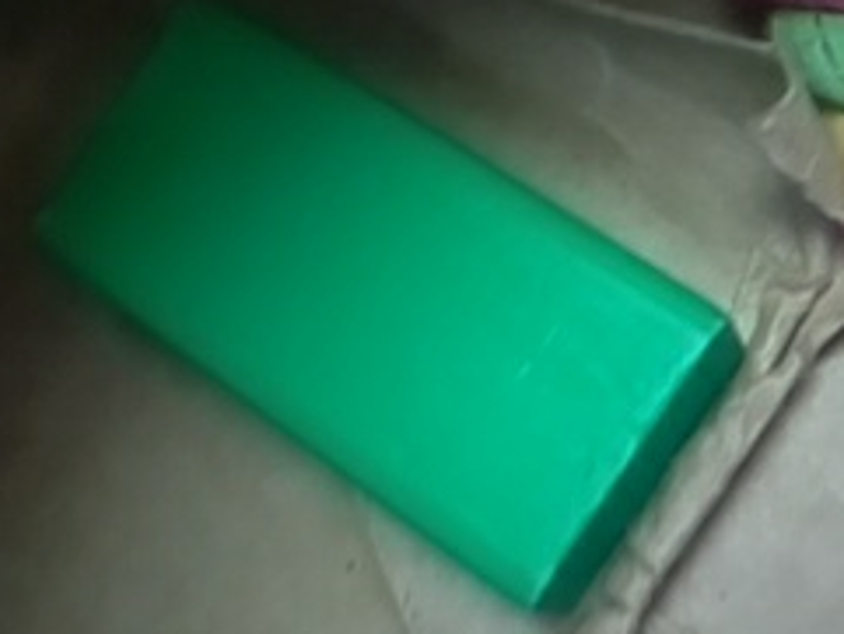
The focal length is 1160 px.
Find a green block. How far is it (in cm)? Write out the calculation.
Pixel: (495, 366)
Edges: (292, 431), (476, 159)
Size in the image = √((476 − 292)² + (431 − 159)²) = 328 px
Physical size ≈ 2.9 cm
Distance = focal length × physical size / size in the image = 1160 × 2.9 / 328 = 10.3 cm
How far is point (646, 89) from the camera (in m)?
0.110
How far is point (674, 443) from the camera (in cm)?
10.0
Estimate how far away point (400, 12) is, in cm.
11.7
